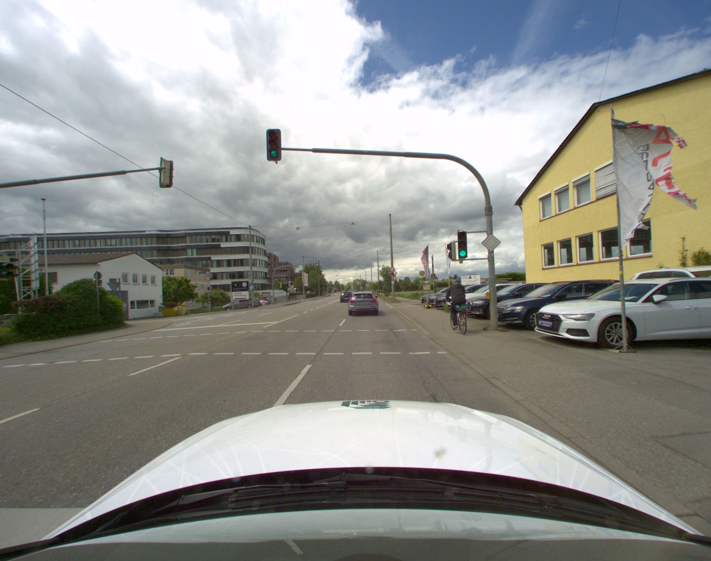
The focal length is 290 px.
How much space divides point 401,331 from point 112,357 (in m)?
8.77

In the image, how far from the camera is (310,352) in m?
7.36

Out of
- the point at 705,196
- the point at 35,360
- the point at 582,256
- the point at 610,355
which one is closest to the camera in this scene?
the point at 610,355

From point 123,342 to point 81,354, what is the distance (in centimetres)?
214

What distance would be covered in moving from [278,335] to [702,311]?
436 inches

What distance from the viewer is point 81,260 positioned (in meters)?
35.2

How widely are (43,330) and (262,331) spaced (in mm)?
9519

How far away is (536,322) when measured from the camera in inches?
289

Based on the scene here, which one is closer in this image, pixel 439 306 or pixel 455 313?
pixel 455 313

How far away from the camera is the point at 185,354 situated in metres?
7.42

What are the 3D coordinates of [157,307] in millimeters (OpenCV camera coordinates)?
(-28497, 3863, 42921)

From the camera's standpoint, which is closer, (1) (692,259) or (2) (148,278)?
(1) (692,259)

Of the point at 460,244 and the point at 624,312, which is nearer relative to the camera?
the point at 624,312

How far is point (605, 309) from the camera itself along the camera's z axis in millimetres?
6062

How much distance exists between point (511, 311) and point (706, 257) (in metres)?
8.77

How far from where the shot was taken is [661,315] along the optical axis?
19.5 ft

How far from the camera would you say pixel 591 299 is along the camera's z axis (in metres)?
6.90

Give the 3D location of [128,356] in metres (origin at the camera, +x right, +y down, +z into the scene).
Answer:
(-6.11, 2.03, 8.02)

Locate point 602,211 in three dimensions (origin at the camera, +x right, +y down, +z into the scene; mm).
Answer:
(13225, -3635, 15571)

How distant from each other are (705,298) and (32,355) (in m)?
18.4

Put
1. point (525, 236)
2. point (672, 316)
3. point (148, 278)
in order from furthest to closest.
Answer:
1. point (148, 278)
2. point (525, 236)
3. point (672, 316)

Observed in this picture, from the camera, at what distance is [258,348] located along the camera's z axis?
812 cm

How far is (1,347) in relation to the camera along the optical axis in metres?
10.7
